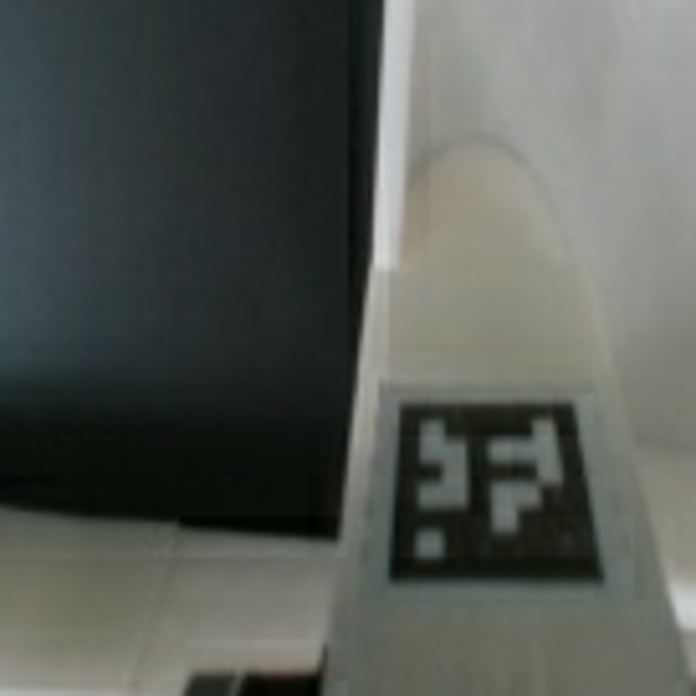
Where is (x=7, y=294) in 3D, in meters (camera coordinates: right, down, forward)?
(-0.062, -0.006, 0.157)

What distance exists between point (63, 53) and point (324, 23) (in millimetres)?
45

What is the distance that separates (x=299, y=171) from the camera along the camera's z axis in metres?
0.14

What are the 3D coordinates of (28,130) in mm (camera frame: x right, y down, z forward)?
(-56, -22, 149)

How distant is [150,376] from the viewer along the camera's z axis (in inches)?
6.23

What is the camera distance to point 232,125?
143mm

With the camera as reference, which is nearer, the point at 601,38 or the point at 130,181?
the point at 601,38

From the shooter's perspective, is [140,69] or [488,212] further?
[140,69]

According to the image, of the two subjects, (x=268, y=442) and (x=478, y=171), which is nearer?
(x=478, y=171)

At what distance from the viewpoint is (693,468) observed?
0.464 feet

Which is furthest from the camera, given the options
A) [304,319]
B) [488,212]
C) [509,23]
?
[304,319]

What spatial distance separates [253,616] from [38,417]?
0.06 m

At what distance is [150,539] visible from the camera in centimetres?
16.1

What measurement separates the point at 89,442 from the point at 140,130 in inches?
1.52

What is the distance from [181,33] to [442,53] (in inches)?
1.75

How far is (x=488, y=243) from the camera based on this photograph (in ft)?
0.34

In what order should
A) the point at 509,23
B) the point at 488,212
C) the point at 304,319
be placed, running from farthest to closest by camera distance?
the point at 304,319 → the point at 509,23 → the point at 488,212

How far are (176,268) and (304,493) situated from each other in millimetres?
34

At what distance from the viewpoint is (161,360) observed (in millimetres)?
157

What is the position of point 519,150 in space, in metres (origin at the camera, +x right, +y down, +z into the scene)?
(0.029, -0.019, 0.135)

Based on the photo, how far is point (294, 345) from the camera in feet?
0.50

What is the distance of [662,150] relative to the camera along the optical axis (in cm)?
13.2
